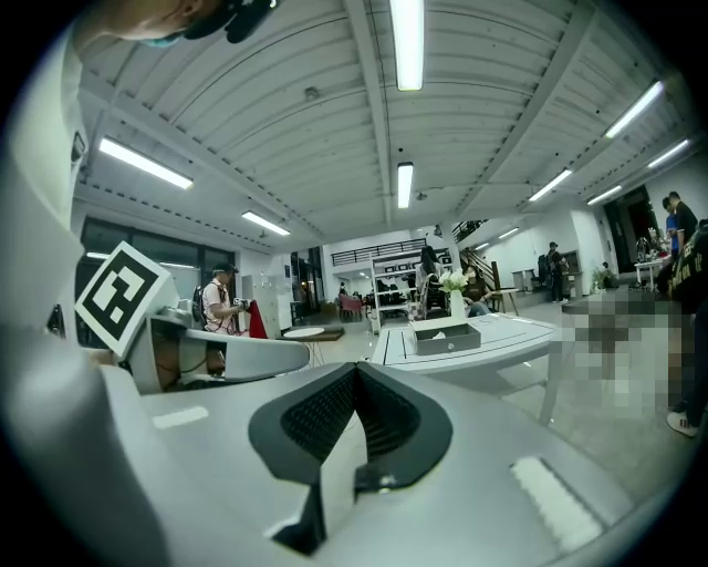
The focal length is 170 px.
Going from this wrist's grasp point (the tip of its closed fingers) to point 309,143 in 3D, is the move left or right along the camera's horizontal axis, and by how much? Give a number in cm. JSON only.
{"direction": "left", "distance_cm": 54.0}

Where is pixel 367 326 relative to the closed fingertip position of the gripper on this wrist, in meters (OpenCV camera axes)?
(0.347, 1.180, 4.248)

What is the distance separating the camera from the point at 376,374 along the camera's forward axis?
8.7 centimetres

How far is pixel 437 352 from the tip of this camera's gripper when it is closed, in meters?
0.563

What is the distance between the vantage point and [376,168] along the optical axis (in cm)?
223.0

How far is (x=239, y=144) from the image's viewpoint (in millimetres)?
1382

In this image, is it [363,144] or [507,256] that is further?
[507,256]

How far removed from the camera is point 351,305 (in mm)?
4481

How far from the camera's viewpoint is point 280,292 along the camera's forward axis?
461.9cm

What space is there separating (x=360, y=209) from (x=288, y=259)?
8.312 ft

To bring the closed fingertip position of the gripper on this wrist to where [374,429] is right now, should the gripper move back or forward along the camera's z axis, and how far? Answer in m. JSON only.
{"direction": "back", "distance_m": 0.027}

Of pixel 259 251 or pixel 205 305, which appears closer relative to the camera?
pixel 205 305

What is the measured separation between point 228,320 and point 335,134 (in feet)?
7.930

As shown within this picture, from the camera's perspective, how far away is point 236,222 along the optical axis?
3.047 meters

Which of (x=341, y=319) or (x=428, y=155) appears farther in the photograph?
(x=341, y=319)

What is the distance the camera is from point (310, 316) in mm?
4639

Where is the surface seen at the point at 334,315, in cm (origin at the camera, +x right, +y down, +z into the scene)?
(-56.7, 97.9, 456.9)

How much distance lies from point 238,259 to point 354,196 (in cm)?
336.3

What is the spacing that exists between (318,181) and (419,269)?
2.025 meters

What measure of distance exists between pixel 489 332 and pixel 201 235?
4.844 m

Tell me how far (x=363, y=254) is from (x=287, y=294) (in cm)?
253.9

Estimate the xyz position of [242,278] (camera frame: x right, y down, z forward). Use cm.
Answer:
(-286.7, -3.4, 381.3)

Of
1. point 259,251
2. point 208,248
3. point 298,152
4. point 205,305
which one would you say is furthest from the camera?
point 259,251

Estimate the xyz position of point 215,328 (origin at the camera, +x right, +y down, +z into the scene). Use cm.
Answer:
(-147.5, 51.2, 142.8)

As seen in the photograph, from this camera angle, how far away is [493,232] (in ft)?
12.277

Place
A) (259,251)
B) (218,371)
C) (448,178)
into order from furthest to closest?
(259,251) > (448,178) > (218,371)

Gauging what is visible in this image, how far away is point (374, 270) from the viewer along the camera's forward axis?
386.6cm
